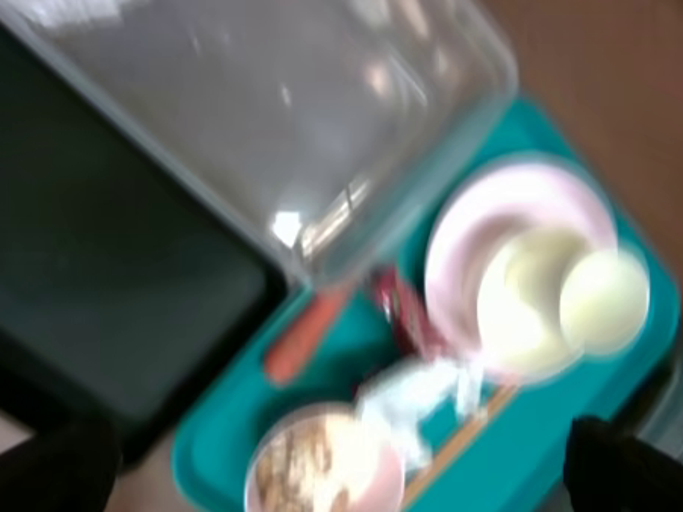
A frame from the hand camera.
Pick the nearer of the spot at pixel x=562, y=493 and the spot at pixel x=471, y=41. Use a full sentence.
The nearer to the camera, of the spot at pixel x=562, y=493 and the spot at pixel x=471, y=41, is the spot at pixel x=471, y=41.
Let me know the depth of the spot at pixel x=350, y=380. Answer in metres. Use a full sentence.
The estimated depth of the spot at pixel x=350, y=380 from the camera is 0.399 m.
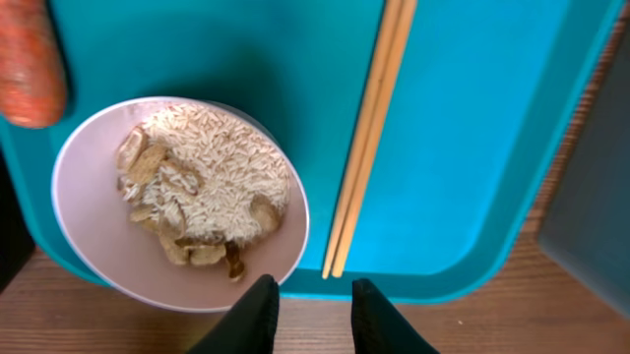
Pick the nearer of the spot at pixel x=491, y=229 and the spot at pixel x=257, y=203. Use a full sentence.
The nearer to the camera, of the spot at pixel x=491, y=229 and the spot at pixel x=257, y=203, is the spot at pixel x=257, y=203.
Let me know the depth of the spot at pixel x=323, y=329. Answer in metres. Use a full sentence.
The estimated depth of the spot at pixel x=323, y=329 from the camera is 0.260 m.
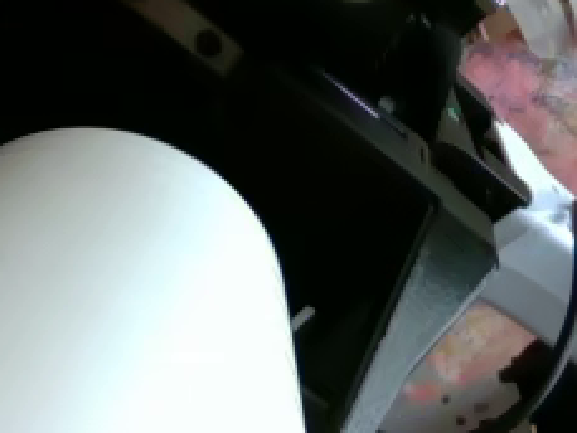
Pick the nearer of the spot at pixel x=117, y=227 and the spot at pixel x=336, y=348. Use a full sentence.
The nearer to the camera, of the spot at pixel x=117, y=227 and the spot at pixel x=336, y=348, is the spot at pixel x=117, y=227.
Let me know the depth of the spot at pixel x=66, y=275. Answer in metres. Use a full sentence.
The estimated depth of the spot at pixel x=66, y=275 from the camera is 0.084 m.
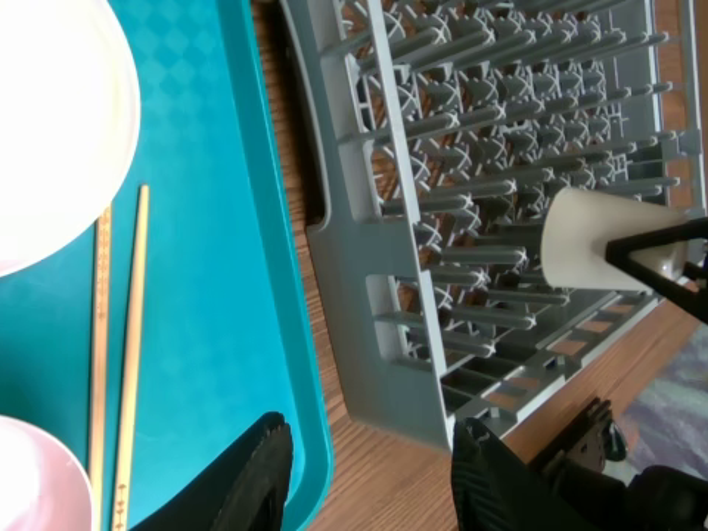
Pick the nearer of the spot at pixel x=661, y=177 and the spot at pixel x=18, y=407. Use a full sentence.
The nearer to the camera, of the spot at pixel x=661, y=177 and the spot at pixel x=18, y=407, is the spot at pixel x=18, y=407.
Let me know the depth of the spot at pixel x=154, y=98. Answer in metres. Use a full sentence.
The estimated depth of the spot at pixel x=154, y=98 from the camera is 0.279 m.
